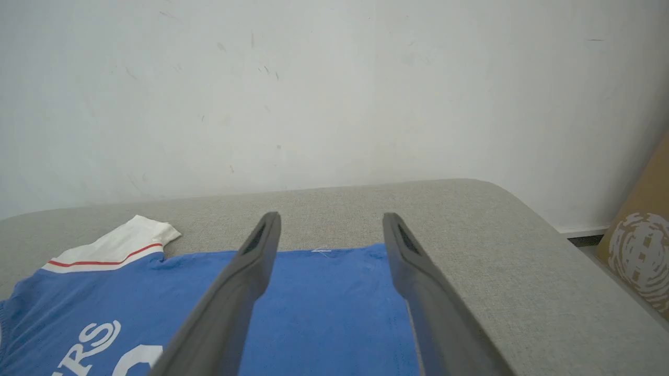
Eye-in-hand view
Operator: Depth to the spot at (522, 354), please.
Robot: ~212 mm
Operator: Depth to the spot at (275, 143), please.
Robot: ~600 mm
Operator: Depth to the white wall near (313, 94), please.
Robot: ~542 mm
Operator: Depth to the blue cloth near (324, 303), please.
Robot: ~258 mm
Operator: Depth to the spot at (318, 325), please.
Robot: ~239 mm
